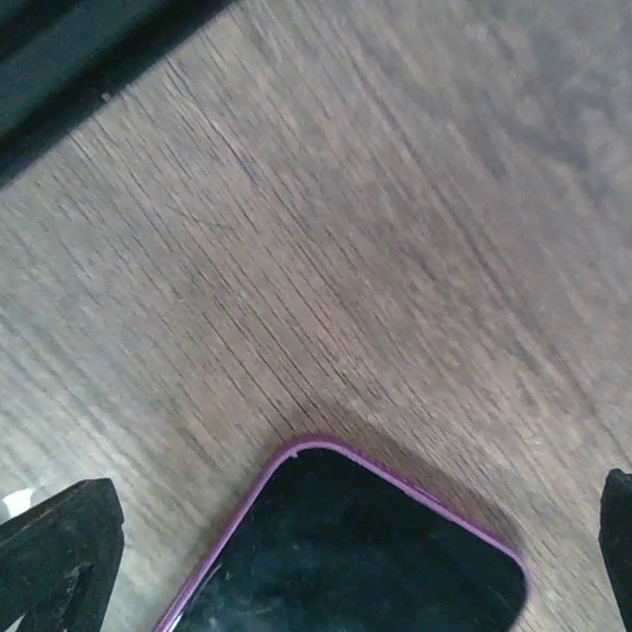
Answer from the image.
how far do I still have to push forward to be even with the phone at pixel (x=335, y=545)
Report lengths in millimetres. 12
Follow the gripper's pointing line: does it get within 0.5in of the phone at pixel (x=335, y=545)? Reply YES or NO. NO
